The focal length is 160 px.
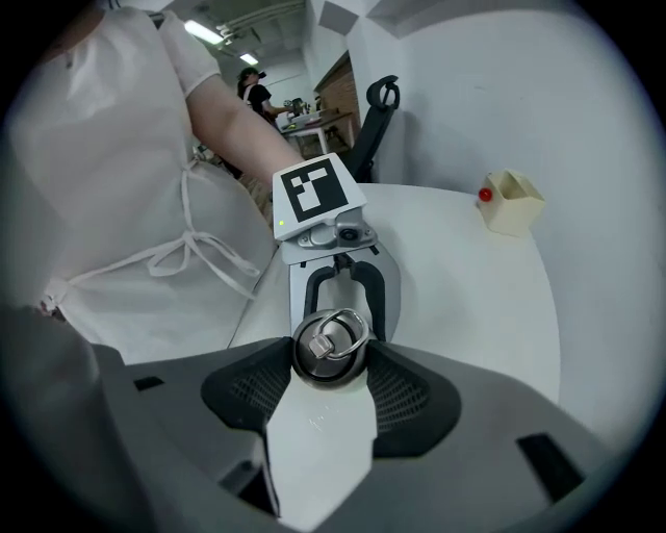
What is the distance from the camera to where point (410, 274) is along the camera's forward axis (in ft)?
0.85

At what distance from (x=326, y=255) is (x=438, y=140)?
0.90m

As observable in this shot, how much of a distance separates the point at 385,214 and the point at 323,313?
316mm

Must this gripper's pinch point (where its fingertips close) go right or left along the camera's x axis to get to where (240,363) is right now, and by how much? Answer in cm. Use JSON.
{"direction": "left", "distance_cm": 3.0}

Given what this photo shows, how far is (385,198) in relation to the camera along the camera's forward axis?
1.263 ft

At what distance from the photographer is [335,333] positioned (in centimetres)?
9.7

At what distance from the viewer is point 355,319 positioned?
0.330 feet

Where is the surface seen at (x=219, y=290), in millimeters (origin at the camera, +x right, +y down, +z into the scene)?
(-183, 41, 218)

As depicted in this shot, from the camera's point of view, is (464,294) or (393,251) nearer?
(464,294)

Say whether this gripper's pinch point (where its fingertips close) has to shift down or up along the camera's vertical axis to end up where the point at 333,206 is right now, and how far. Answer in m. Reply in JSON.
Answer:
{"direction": "up", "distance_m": 0.108}

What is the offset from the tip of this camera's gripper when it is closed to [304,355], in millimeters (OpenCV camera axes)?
(-12, 6, -12)

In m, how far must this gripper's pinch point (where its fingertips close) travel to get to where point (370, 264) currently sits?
0.09

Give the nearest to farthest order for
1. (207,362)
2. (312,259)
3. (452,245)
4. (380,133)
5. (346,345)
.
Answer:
(207,362) < (346,345) < (312,259) < (452,245) < (380,133)

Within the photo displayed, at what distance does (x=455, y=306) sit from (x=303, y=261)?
23.9cm

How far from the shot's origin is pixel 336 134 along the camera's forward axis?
255.1 cm

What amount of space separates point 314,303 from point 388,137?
4.104 feet

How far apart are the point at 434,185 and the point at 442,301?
33.28 inches

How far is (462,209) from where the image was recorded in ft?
1.01

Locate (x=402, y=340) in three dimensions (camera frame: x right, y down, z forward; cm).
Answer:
(10.0, 10.9, 20.4)

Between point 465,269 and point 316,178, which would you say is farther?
point 465,269

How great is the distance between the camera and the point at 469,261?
238 millimetres

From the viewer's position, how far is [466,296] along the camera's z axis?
0.21 m

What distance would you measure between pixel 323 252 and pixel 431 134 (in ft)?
3.10

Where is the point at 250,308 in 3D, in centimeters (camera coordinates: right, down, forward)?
(-16.9, 8.8, 29.2)

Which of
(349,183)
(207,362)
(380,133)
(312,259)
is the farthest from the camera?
(380,133)

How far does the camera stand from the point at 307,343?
0.10m

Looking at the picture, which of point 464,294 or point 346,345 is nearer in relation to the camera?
point 346,345
